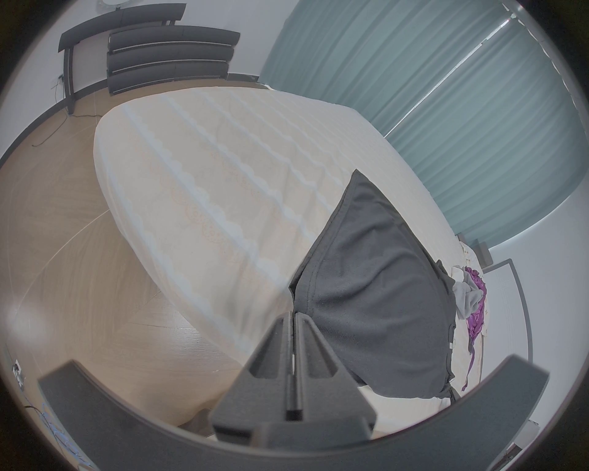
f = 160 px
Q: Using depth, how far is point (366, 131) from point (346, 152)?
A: They're about 55.2 cm apart.
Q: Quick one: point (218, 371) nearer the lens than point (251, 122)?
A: No.
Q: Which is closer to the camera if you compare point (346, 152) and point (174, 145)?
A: Point (174, 145), it seems.
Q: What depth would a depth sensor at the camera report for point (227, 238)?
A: Its depth is about 15.9 cm.
